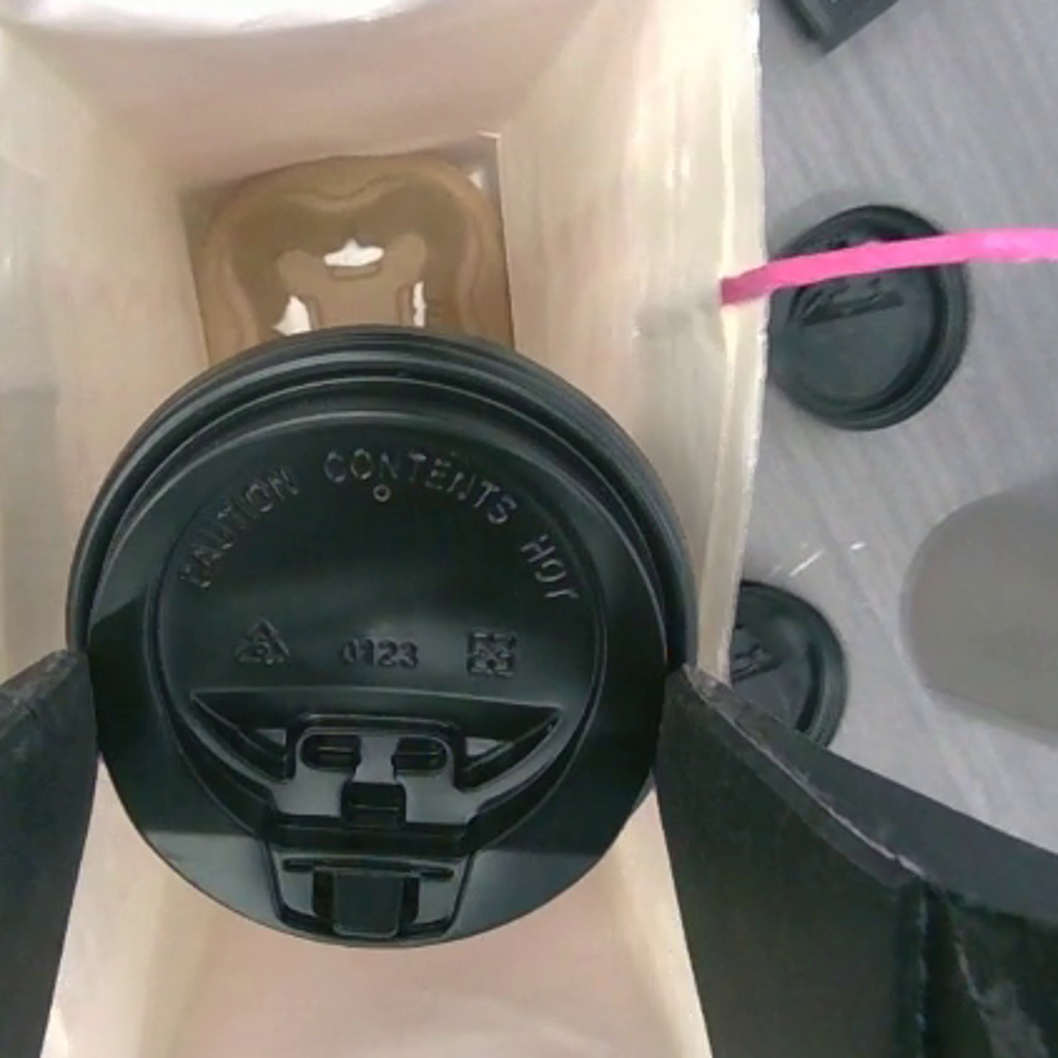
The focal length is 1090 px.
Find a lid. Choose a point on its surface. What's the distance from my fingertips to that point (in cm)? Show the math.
Where the fingertips would meet: pixel (375, 674), depth ≈ 14.9 cm
Lid: pixel (384, 580), depth ≈ 13.7 cm
Ahead = object depth - fingertip depth = 13.7 - 14.9 = -1.2 cm
Right of the fingertips ≈ 0.1 cm
Down from the fingertips ≈ -1.3 cm
Straight-line distance = √(ahead² + right² + down²) = √((-1.2)² + 0.1² + (-1.3)²) = 1.8 cm
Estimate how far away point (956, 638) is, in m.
0.453
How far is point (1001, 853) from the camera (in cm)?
8.0
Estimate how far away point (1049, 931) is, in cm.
5.8
